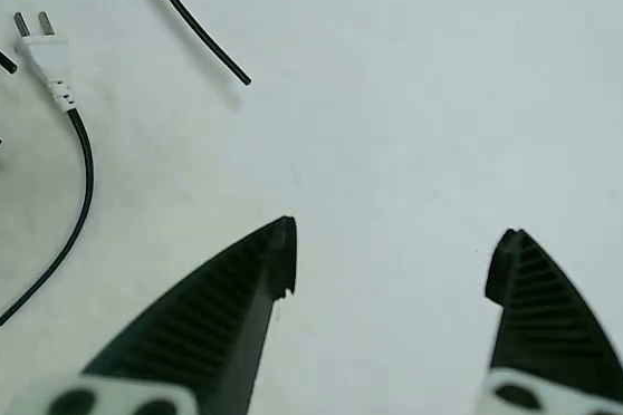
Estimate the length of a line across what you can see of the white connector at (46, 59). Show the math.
True span: about 2.2 cm
Opposite edges: (33, 70), (67, 44)
Span in the image = sqrt((67 - 33)^2 + (70 - 44)^2) = 43 px
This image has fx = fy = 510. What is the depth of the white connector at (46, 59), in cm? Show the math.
Distance = focal length * true span / span in the image = 510 * 2.2 / 43 = 26.1 cm
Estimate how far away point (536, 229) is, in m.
0.317
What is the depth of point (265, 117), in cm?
28.9
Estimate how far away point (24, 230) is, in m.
0.271
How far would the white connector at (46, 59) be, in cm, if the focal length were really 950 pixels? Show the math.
Distance = focal length * true span / span in the image = 950 * 2.2 / 43 = 48.6 cm
